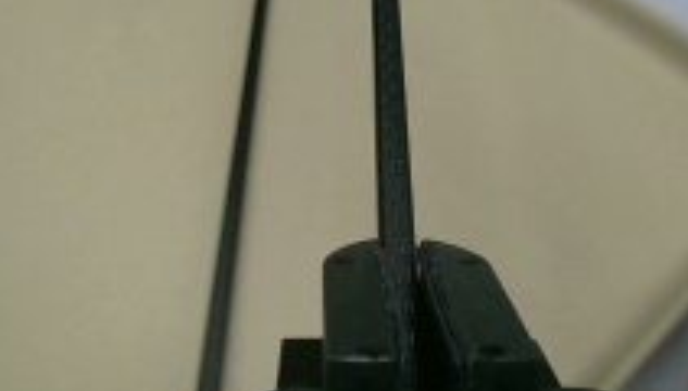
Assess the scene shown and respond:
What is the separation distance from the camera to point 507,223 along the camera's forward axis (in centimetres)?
21.1

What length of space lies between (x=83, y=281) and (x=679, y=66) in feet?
0.673

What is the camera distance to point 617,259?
0.670ft

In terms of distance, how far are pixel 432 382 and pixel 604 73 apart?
0.641 ft

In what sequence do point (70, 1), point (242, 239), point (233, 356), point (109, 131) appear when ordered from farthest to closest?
1. point (70, 1)
2. point (109, 131)
3. point (242, 239)
4. point (233, 356)

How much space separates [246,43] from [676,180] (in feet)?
0.490

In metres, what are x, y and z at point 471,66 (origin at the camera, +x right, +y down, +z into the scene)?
(0.044, -0.044, 0.250)

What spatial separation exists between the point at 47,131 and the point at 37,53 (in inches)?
1.46

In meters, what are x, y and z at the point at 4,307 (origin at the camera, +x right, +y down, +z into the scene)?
(-0.091, 0.030, 0.188)

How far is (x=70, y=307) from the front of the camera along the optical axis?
188 mm

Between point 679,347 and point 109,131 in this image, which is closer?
point 679,347

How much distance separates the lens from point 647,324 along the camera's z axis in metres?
0.186

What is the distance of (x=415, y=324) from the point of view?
9.3cm

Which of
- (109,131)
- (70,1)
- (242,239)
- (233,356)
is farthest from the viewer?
(70,1)

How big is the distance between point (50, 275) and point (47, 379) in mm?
31

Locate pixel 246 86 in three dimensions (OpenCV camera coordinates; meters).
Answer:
(-0.033, -0.036, 0.240)

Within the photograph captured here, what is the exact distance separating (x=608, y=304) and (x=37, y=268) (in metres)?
0.159

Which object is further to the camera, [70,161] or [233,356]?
[70,161]

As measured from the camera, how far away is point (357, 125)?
0.232 meters

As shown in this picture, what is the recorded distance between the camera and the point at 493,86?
245 millimetres

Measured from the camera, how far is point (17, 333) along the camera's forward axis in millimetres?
183

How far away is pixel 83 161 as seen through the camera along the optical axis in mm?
219

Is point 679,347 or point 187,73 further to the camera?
point 187,73
